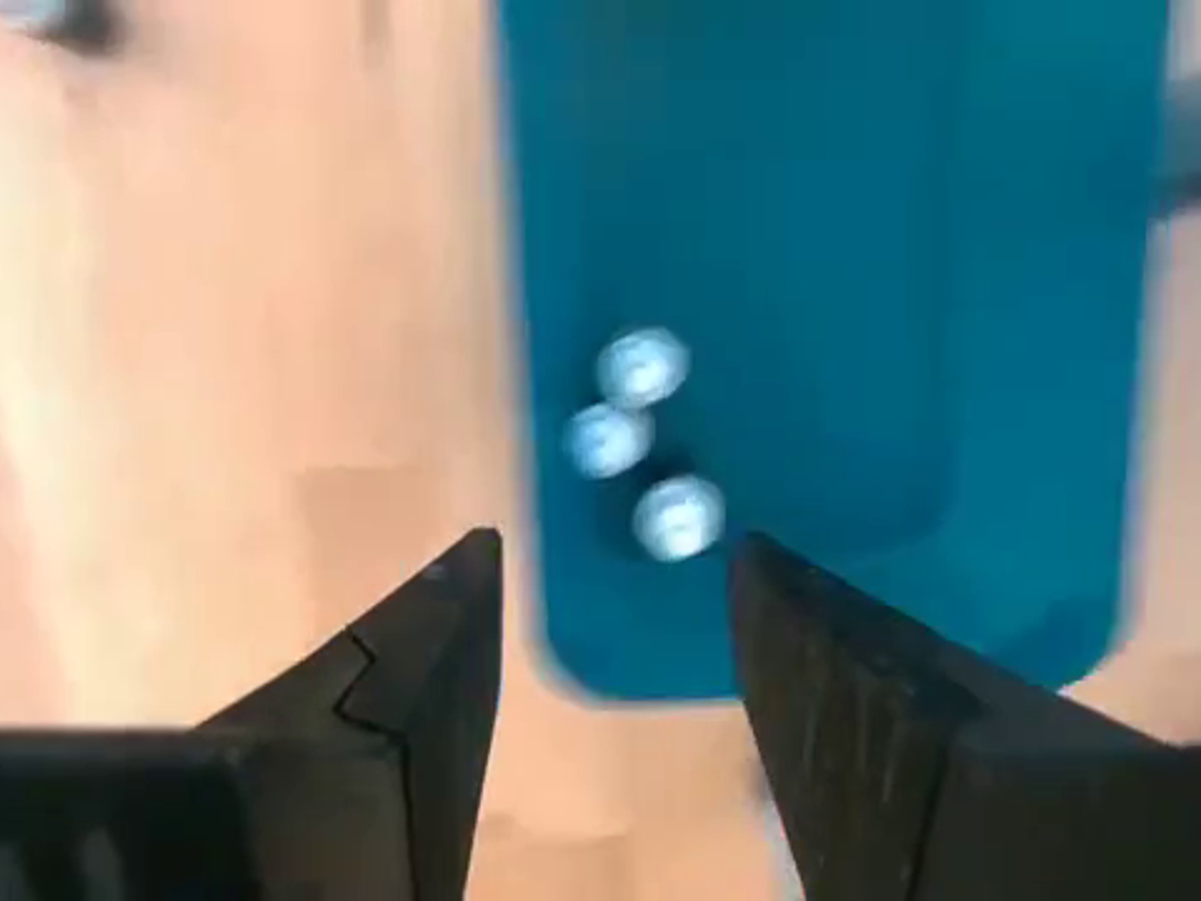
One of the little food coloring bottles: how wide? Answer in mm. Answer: About 24 millimetres
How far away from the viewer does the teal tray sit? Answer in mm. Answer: About 217 millimetres
